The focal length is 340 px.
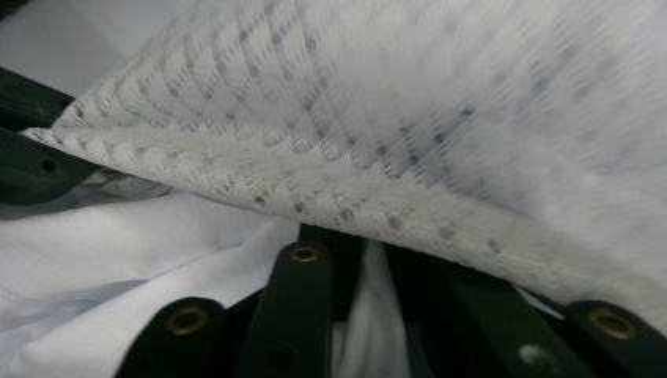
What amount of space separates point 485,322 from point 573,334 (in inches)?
0.67

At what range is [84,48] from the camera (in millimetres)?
153

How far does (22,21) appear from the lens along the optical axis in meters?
0.153

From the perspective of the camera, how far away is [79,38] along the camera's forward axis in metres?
0.154

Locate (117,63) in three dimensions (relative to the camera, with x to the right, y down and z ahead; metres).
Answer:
(-0.097, -0.056, 0.153)

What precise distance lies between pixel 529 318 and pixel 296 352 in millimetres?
40

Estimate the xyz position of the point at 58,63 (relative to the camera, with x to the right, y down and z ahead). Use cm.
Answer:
(-12.1, -5.5, 15.0)

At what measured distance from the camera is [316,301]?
60 millimetres

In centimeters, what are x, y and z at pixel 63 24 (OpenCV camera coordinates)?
(-12.3, -7.5, 15.5)

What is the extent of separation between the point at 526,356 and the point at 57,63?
7.79 inches

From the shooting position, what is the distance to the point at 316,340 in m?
0.052

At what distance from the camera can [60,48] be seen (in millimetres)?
152

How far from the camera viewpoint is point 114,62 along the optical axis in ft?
0.502

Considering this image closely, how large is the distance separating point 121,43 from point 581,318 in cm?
19.2

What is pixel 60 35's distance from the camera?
15.3 centimetres

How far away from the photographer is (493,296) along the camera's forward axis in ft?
0.212
